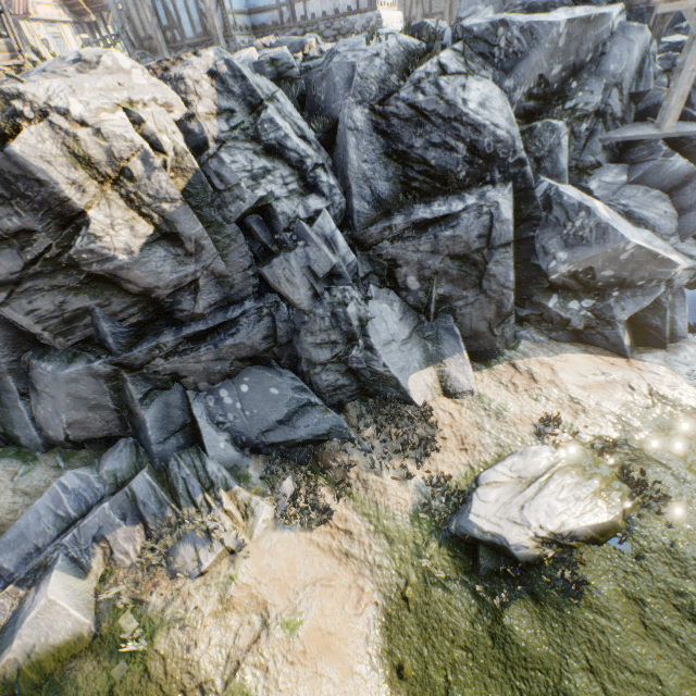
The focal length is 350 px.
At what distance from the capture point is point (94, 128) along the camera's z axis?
5602 mm

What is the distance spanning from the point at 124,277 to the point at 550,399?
1072cm

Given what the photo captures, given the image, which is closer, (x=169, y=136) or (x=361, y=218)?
(x=169, y=136)

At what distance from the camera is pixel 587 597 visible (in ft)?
20.9

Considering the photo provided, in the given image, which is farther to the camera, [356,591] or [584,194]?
[584,194]

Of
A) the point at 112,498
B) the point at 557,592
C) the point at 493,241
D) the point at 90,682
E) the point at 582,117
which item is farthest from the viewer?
the point at 582,117

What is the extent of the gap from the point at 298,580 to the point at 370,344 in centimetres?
523

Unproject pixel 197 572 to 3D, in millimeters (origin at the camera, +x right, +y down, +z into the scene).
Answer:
(-2817, 4200, 6508)

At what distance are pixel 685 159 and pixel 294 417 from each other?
46.8 ft

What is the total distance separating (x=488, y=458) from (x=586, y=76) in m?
11.5

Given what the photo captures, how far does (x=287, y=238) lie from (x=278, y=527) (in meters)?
6.17

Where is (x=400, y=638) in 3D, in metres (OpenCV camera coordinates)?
(0.93, 5.16, 6.17)

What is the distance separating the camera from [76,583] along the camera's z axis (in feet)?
21.4

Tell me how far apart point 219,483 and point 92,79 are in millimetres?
7876

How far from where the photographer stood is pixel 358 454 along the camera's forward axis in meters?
8.50

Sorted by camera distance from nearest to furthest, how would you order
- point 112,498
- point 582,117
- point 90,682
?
1. point 90,682
2. point 112,498
3. point 582,117

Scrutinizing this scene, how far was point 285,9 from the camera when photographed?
41.8 feet

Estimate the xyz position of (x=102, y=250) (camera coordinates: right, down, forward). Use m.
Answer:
(-4.45, -1.77, 6.32)

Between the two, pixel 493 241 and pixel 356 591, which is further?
pixel 493 241

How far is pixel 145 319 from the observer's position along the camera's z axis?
25.0 ft

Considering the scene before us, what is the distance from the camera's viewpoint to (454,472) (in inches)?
325

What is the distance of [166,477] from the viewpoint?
8.02m

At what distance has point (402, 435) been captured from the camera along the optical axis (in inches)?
343
